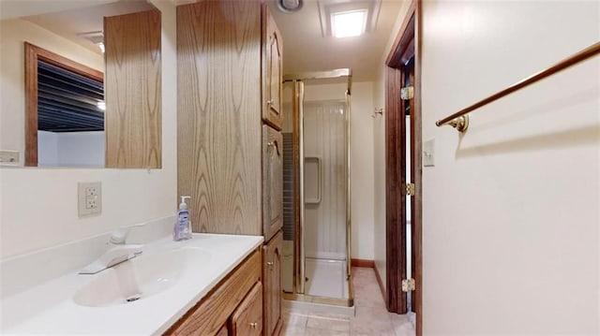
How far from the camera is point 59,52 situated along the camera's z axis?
2.87 ft

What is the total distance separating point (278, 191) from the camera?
65.6 inches

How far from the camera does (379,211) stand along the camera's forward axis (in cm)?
248

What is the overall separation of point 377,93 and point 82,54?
2.34 m

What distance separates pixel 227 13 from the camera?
53.4 inches

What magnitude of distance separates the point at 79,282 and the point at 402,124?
1987 mm

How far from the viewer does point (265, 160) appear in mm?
1373

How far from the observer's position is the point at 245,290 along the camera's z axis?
1.06 meters

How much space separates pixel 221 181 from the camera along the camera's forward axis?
1.36 meters

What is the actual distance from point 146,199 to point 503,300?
136 centimetres

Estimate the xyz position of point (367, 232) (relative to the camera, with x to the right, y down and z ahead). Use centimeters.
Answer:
(78, 75, 289)

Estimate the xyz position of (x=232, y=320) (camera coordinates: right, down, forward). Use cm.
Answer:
(-25, 56, 91)

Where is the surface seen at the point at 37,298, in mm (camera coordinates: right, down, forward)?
(-675, 336, 644)

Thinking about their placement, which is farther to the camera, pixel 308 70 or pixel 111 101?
pixel 308 70

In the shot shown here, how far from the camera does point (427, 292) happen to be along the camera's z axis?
119 cm

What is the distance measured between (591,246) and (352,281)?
2272mm

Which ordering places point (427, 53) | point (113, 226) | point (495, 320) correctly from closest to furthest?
point (495, 320)
point (113, 226)
point (427, 53)

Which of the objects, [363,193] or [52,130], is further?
[363,193]

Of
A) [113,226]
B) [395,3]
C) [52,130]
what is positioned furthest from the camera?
[395,3]

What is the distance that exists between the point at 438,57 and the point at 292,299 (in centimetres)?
193

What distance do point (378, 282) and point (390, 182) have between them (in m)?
1.12

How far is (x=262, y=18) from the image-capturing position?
134cm

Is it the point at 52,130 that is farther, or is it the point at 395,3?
the point at 395,3
